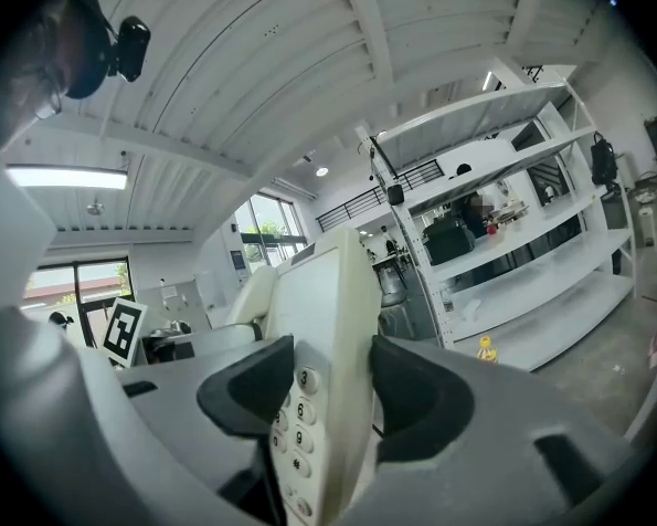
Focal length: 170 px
1. i need the depth for the surface at (x=357, y=168)
No need to be exact.
6.6 metres
2. quick check: the surface at (x=330, y=178) or the surface at (x=253, y=241) closer to cam?
the surface at (x=253, y=241)
3. Estimate how far from the lens the surface at (x=192, y=313) is. No need to be exact.
2.0 metres
4. Of the two, the surface at (x=271, y=161) and the surface at (x=331, y=147), which one is farther back?
the surface at (x=331, y=147)
5. Is the surface at (x=271, y=190) less than 2.7 metres out from the lens?
no
